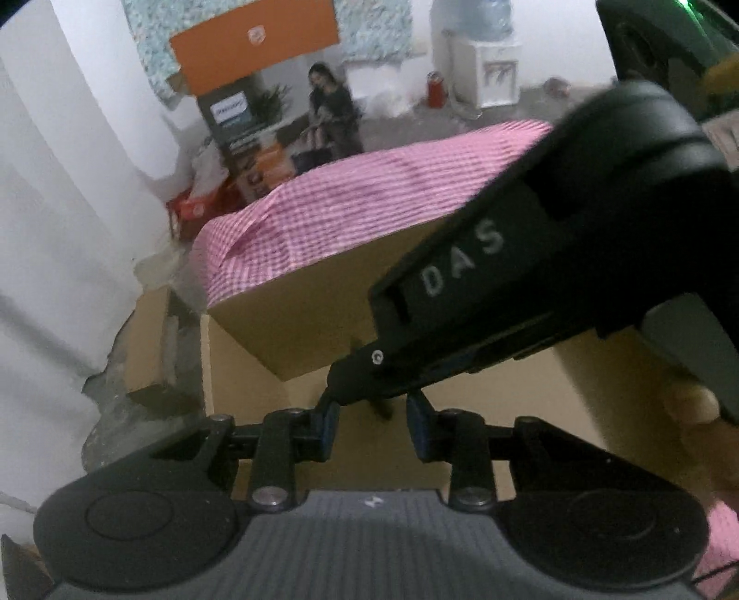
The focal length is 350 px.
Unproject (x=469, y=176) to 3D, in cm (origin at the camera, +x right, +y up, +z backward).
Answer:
(11.6, 16.7, -38.3)

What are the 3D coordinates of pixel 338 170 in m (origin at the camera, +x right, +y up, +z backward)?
(-0.043, 0.176, -0.392)

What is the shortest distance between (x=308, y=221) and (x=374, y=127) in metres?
1.276

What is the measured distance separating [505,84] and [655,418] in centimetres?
172.5

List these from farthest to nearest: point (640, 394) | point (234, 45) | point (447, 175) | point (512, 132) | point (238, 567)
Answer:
point (234, 45)
point (512, 132)
point (447, 175)
point (640, 394)
point (238, 567)

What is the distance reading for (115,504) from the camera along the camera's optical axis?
44mm

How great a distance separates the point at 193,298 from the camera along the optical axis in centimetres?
101.4

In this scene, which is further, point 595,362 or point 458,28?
point 458,28

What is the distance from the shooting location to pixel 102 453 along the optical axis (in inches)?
29.61

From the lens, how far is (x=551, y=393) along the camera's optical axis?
0.776 ft

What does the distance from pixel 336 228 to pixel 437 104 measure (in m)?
1.463

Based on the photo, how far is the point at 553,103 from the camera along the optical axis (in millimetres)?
1418

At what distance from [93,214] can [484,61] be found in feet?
5.779

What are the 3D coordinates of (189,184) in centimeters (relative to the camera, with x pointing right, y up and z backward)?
(-80.7, 56.9, -127.7)

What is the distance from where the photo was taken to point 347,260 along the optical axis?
0.213 meters

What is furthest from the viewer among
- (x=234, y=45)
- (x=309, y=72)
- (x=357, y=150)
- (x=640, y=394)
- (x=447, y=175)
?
(x=357, y=150)

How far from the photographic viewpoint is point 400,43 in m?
1.270

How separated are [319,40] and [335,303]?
915mm

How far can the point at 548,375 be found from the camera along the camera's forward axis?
245mm

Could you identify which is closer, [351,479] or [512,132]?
[351,479]

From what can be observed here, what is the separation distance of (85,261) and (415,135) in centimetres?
137.2

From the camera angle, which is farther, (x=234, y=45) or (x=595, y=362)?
(x=234, y=45)

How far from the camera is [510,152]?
1.292 feet
